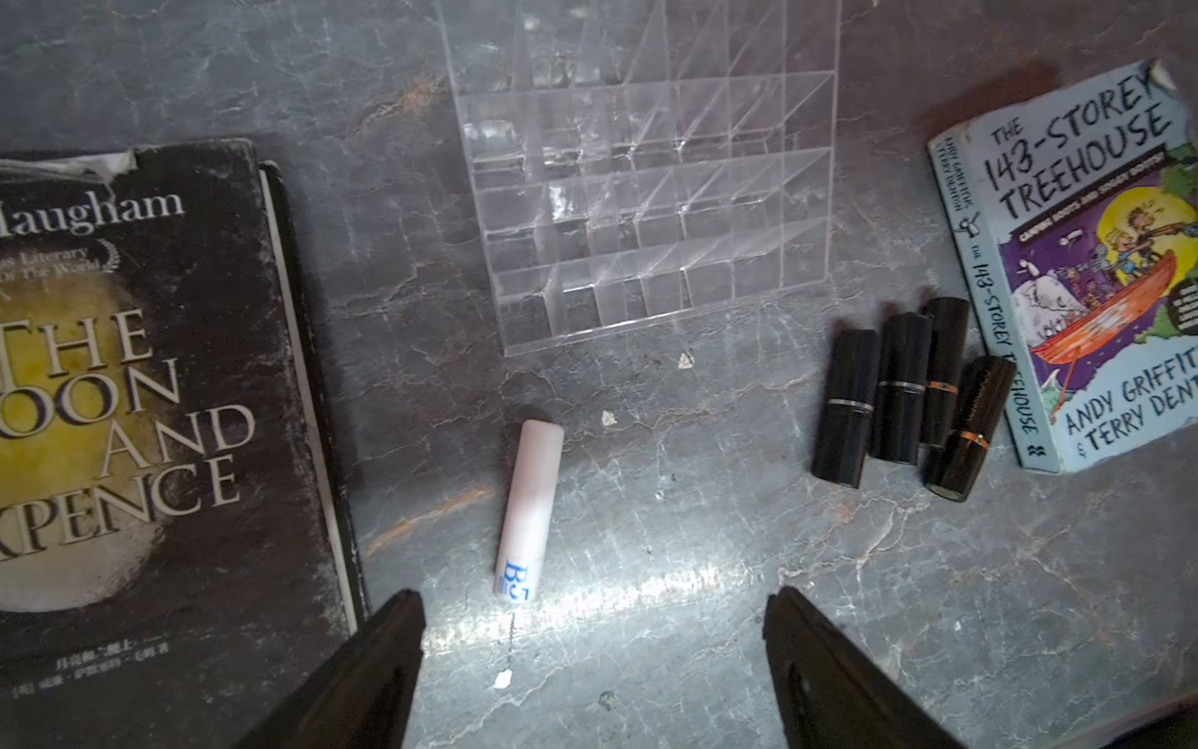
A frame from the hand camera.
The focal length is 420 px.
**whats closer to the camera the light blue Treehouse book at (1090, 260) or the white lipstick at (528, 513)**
The white lipstick

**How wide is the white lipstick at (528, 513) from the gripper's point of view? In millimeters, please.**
19 mm

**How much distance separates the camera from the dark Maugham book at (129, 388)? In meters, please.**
0.143 m

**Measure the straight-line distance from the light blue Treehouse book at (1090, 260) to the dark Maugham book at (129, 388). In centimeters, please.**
46.0 cm

